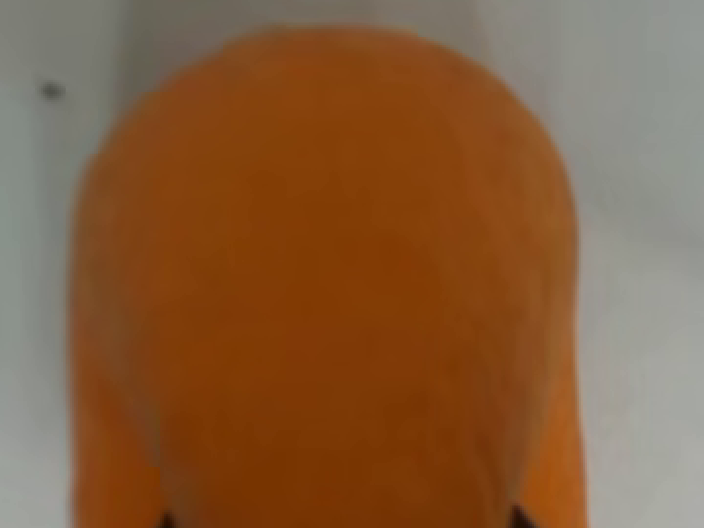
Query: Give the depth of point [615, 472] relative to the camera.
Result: 17.3 cm
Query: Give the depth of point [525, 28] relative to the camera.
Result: 14.7 cm
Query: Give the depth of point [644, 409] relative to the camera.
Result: 16.9 cm
